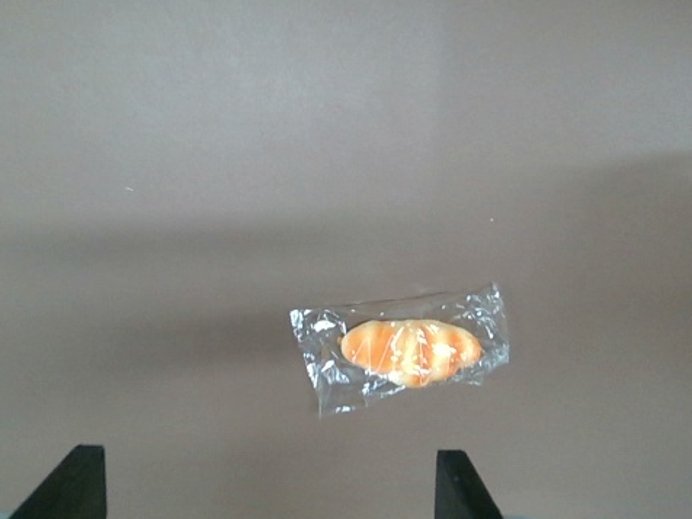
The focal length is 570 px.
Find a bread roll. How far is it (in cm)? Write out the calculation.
Pixel: (415, 352)
Edge pixels: (343, 353), (480, 353)
Size in pixels = 480 - 343 = 137 px
Actual size ≈ 13.2 cm
Distance = focal length × actual size / size in pixels = 570 × 13.2 / 137 = 54.9 cm
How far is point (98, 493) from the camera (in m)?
0.14
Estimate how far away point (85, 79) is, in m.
0.47
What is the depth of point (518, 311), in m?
0.56
